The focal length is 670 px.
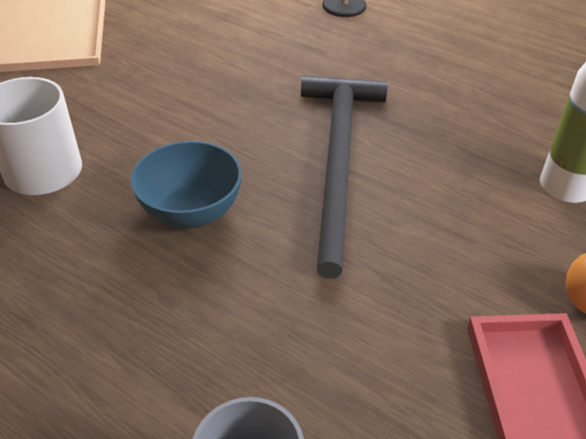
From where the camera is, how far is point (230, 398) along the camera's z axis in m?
0.560

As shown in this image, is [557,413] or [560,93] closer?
[557,413]

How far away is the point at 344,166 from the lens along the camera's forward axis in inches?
29.14

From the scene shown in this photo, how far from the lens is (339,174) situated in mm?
726

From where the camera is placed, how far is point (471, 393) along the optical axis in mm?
565

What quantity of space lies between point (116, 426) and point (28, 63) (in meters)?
0.566

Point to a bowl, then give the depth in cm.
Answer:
(187, 182), 74.0 cm

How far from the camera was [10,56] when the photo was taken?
93.1 centimetres

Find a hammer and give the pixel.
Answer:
(337,160)

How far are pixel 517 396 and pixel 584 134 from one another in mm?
284

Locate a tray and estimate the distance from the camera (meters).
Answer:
(543,398), 0.558 meters

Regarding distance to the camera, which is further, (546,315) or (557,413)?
(546,315)

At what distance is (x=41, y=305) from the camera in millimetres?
627

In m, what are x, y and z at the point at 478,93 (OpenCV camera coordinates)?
(0.246, -0.166, 0.885)

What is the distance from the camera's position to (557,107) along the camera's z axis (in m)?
0.866

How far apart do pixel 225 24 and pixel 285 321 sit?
55.8 cm

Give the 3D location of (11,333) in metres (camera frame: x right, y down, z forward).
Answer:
(-0.253, 0.102, 0.605)

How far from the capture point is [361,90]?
2.794ft

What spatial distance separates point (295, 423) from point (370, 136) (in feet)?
1.506
